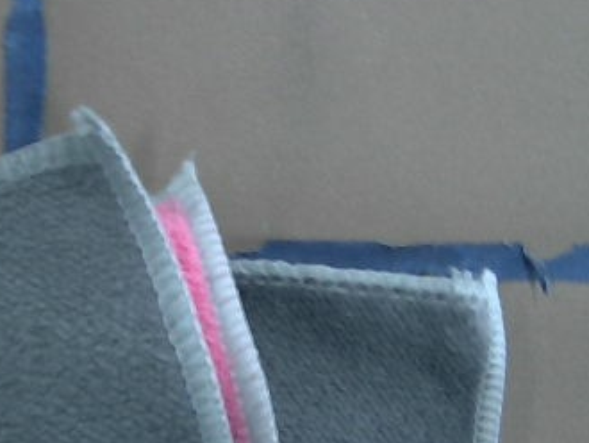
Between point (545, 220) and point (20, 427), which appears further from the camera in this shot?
point (545, 220)

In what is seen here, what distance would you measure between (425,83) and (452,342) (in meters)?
0.067

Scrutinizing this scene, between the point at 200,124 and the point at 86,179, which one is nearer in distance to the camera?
the point at 86,179

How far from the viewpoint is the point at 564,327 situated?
22.5cm

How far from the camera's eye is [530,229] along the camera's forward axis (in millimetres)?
226

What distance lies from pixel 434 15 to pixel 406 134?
3.2 cm

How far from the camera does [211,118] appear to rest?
211mm

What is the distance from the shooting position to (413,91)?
8.76 inches

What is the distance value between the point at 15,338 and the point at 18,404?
0.048ft

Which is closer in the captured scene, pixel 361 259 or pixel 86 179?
pixel 86 179

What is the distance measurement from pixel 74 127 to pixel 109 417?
73 millimetres

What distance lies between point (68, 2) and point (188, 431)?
4.31 inches

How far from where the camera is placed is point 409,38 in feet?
0.733

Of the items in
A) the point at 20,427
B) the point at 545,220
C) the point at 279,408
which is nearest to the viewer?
the point at 20,427

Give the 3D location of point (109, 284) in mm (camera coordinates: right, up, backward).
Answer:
(-41, -14, -183)

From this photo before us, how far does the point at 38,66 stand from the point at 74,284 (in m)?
0.058

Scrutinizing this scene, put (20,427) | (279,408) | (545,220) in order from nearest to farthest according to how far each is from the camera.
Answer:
1. (20,427)
2. (279,408)
3. (545,220)

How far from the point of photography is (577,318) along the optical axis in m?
0.226

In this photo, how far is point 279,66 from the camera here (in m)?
0.216

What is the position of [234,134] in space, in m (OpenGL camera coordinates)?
(-0.015, 0.022, -0.212)

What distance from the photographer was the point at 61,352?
0.584 feet

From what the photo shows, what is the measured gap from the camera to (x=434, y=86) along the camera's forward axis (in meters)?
0.224

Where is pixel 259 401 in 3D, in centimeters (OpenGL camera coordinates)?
(-0.7, -3.8, -17.4)
